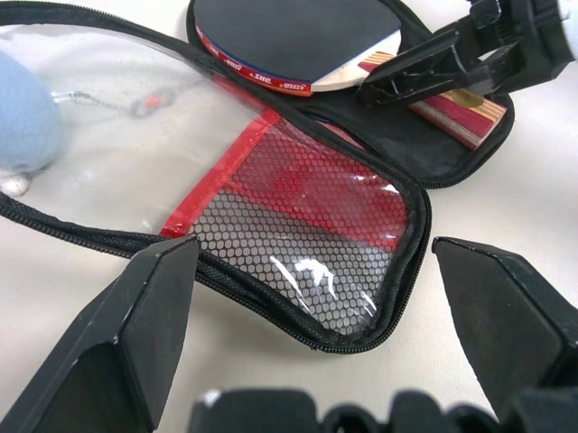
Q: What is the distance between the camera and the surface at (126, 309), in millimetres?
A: 63
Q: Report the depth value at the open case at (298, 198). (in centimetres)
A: 18.3
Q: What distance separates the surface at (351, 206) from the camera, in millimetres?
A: 192
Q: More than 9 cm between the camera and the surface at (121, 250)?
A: yes
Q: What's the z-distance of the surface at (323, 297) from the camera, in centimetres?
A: 16.0
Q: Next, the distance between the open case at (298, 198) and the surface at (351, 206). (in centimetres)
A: 3.0
